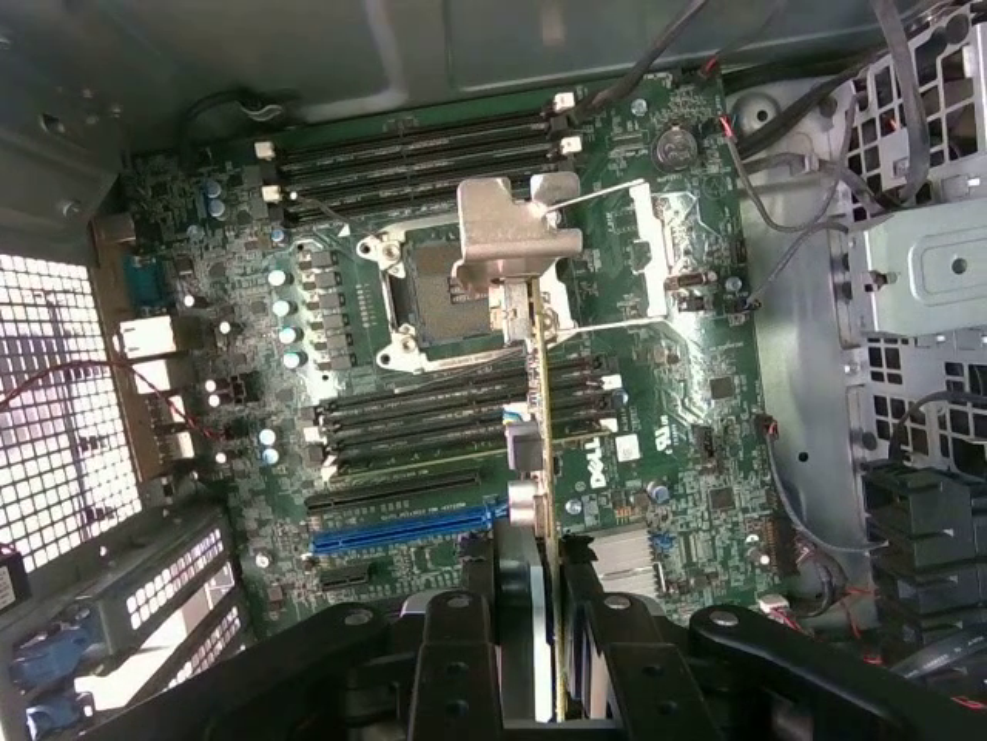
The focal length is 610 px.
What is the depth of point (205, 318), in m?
0.304
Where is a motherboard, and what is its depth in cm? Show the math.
Position in the image: (350, 382)
Opposite edges: (154, 416), (752, 337)
Span in pixels = sqrt((752 - 154)**2 + (416 - 337)**2) = 603 px
Physical span ~ 30.1 cm
Depth = focal length * physical span / span in pixels = 610 * 30.1 / 603 = 30.4 cm
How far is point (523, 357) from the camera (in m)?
0.308
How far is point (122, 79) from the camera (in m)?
0.226
